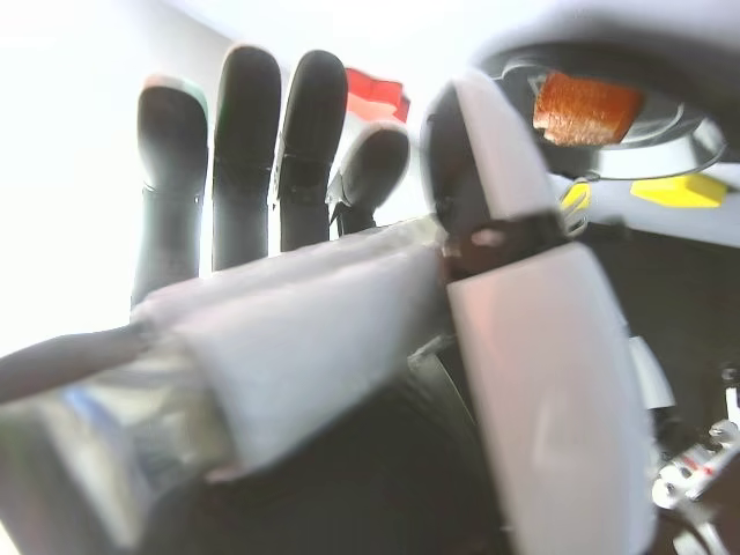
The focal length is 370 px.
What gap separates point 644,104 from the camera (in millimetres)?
167

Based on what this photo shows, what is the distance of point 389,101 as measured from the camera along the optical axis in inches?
9.97

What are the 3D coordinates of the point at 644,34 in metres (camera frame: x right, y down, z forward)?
(0.106, -0.102, 0.134)

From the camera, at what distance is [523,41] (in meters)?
0.162

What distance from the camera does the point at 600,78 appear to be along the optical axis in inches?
6.21

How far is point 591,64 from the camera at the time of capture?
155mm

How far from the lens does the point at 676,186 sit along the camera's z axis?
26.5 cm

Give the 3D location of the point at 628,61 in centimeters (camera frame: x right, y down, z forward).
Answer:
(11.0, -10.1, 15.0)

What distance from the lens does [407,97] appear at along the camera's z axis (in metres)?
0.257

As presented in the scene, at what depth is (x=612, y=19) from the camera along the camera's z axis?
5.21 inches

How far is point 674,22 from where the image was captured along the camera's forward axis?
0.406ft
